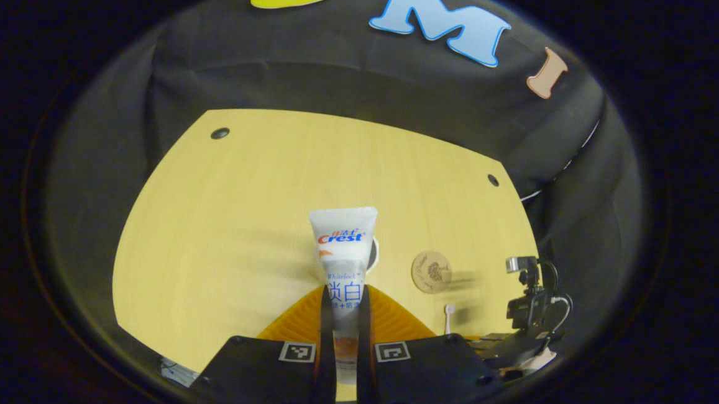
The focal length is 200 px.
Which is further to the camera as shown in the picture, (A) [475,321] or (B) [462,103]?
(B) [462,103]

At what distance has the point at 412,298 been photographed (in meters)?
0.320

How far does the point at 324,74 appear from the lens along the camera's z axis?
50.2cm

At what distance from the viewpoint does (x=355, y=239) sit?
0.397ft

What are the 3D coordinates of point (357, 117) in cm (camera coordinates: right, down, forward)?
(-0.5, -33.9, 63.9)

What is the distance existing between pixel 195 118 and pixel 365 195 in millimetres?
849

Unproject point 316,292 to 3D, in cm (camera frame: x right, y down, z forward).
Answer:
(-3.1, 7.6, 12.9)

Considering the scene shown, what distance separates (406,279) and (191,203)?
0.493m

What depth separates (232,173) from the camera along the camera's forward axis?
395mm

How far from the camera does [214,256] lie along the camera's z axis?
0.275 meters

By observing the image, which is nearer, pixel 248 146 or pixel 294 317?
pixel 294 317

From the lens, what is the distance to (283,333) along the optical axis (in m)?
0.075

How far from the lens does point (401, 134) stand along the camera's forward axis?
0.632 m

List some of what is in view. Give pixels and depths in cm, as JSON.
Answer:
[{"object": "bare wooden desktop", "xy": [228, 228], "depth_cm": 31.7}]

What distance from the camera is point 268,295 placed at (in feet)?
0.871

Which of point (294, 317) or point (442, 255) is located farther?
point (442, 255)

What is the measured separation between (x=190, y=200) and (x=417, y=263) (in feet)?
1.698

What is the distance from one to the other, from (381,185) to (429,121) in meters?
0.386
